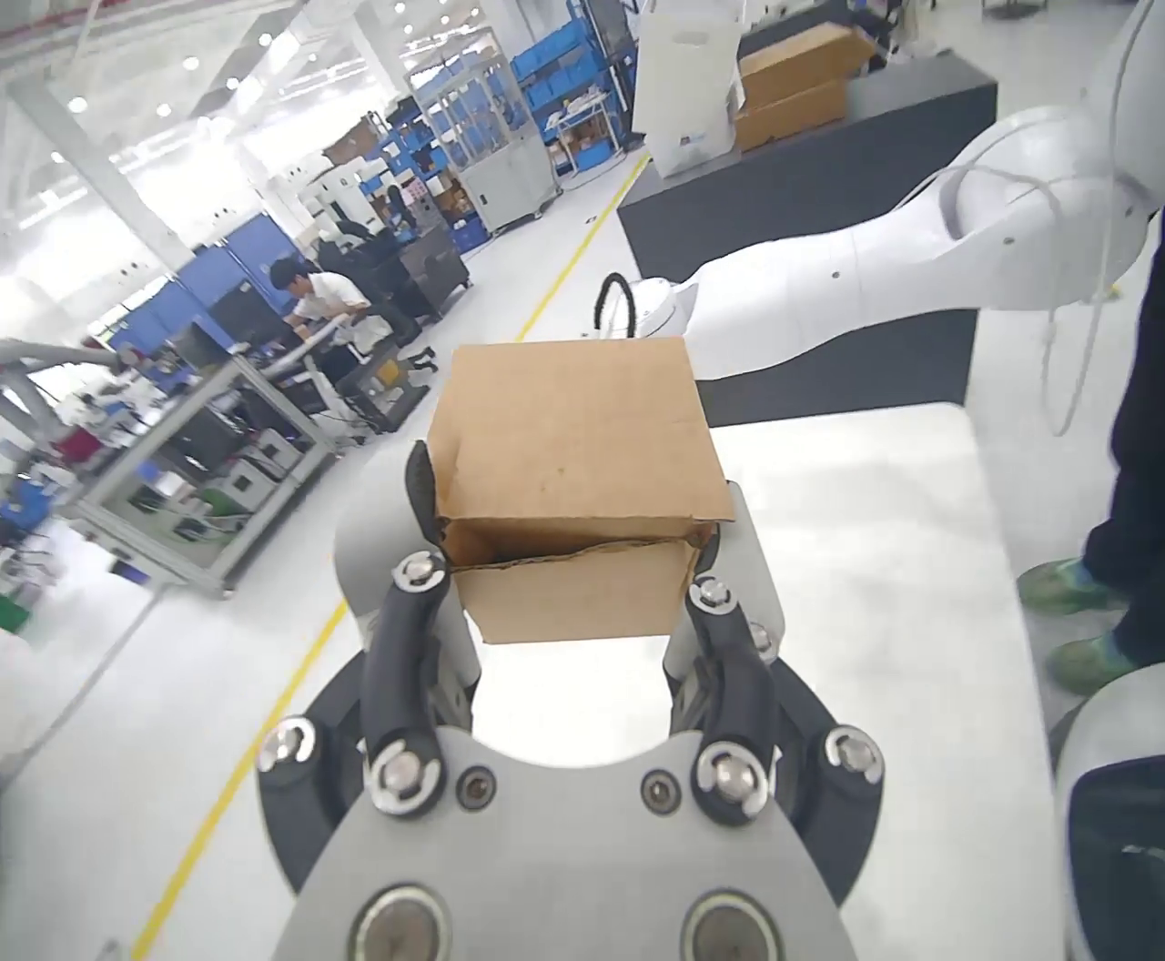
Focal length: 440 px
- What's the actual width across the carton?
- 2.9 inches
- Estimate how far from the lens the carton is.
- 4.9 inches
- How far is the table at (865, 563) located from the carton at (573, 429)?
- 19.5 inches
